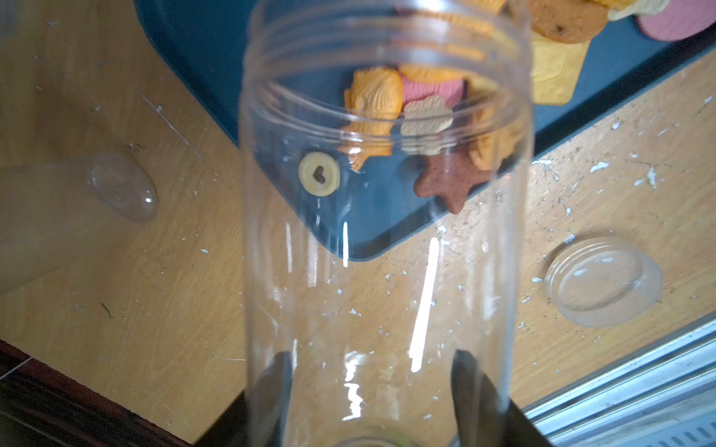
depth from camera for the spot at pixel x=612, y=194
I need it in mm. 166
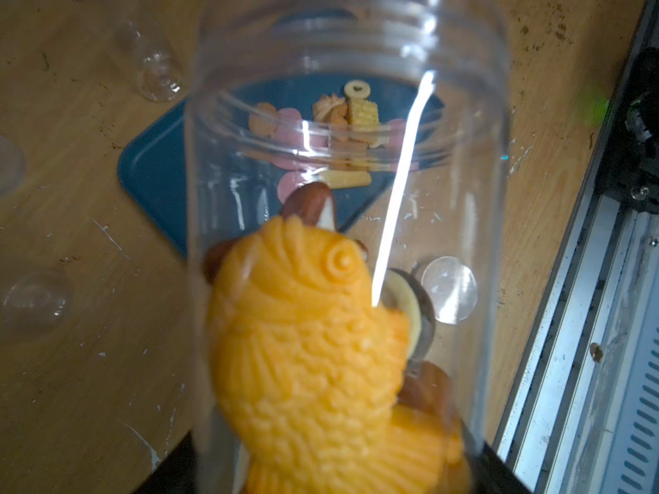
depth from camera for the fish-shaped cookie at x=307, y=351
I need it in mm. 58
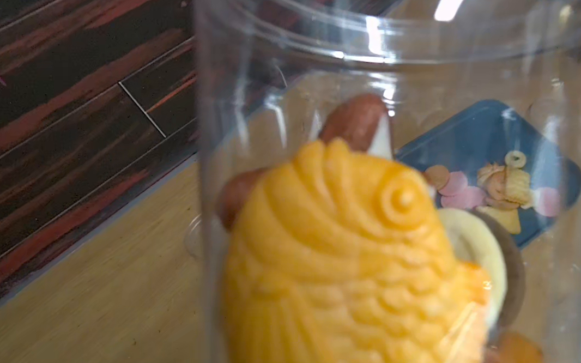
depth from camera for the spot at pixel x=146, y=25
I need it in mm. 570
